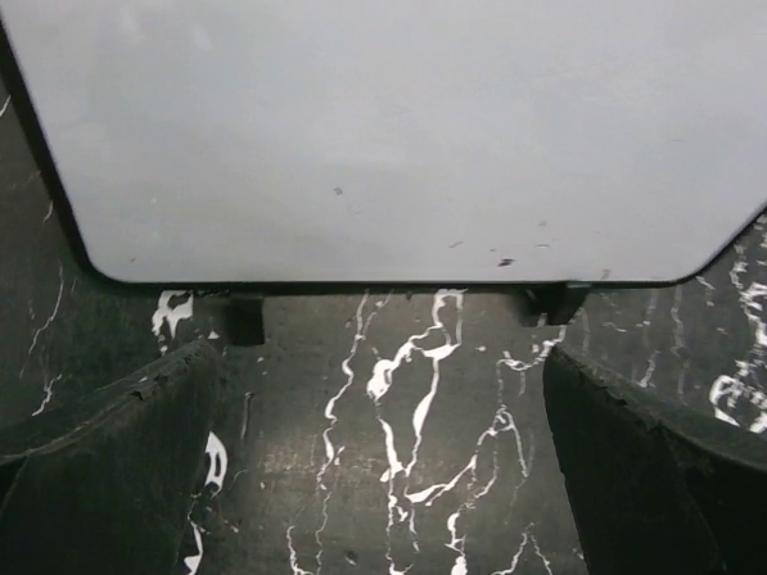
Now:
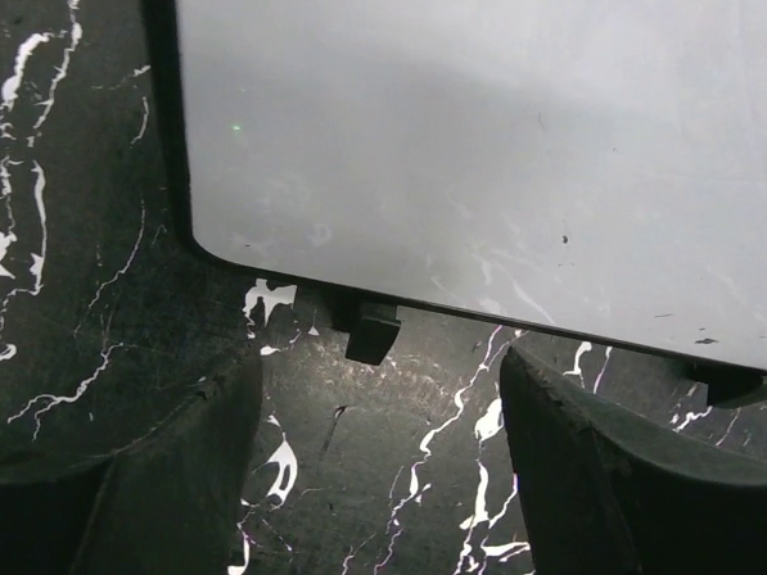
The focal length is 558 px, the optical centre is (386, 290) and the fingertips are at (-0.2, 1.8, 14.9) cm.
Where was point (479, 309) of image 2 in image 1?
[321, 279]
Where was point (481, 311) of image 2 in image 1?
[323, 280]
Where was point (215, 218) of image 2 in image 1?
[102, 240]
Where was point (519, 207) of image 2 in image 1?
[296, 167]
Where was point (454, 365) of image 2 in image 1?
[335, 340]
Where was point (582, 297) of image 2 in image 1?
[381, 243]
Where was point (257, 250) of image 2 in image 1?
[141, 263]
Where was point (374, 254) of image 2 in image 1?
[224, 244]
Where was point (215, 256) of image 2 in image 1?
[112, 278]
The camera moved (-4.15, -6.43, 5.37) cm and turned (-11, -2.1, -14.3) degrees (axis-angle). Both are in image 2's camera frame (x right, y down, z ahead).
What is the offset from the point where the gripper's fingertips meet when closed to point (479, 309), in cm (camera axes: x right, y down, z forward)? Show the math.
Match in image 1: (321, 279)
Lens distortion: small
With the camera's turn undone = (321, 279) rotated by (11, 2.1, 14.3) degrees = (358, 158)
Shift in y = 158 − 309 = -151 px
Pixels from centre = 158 − 290 = -132 px
Depth = (focal length × move down − pixels from centre × move ahead) ÷ shift = (558 × (-6.43) − (-132) × 5.37) ÷ (-151) = (-3587.94 − (-708.84)) ÷ (-151) = -2879.1 ÷ (-151) = 19.1 cm
Right of the camera = (x − centre x) × depth ÷ focal length = (479 − 386) × 19.1 ÷ 558 = 3.2 cm
Down from the camera = (y − centre y) × depth ÷ focal length = (309 − 290) × 19.1 ÷ 558 = 0.7 cm
From the fingertips = (right, down, depth) − fingertips = (3.2, 0.7, 19.1) − (-0.2, 1.8, 14.9) = (3.4, -1.1, 4.2) cm
Is that point where the fingertips would close? no
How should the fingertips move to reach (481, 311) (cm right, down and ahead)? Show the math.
Match in image 1: (323, 280)
Lens distortion: small
With the camera's turn undone = (323, 280) rotated by (11, 2.1, 14.3) degrees = (360, 159)
Shift in y = 159 − 311 = -152 px
Pixels from centre = 159 − 290 = -131 px
Depth = (focal length × move down − pixels from centre × move ahead) ÷ shift = (558 × (-6.43) − (-131) × 5.37) ÷ (-152) = (-3587.94 − (-703.47)) ÷ (-152) = -2884.47 ÷ (-152) = 19.0 cm
Right of the camera = (x − centre x) × depth ÷ focal length = (481 − 386) × 19.0 ÷ 558 = 3.2 cm
Down from the camera = (y − centre y) × depth ÷ focal length = (311 − 290) × 19.0 ÷ 558 = 0.7 cm
From the fingertips = (right, down, depth) − fingertips = (3.2, 0.7, 19.0) − (-0.2, 1.8, 14.9) = (3.4, -1.1, 4.1) cm
Is that point where the fingertips would close? no
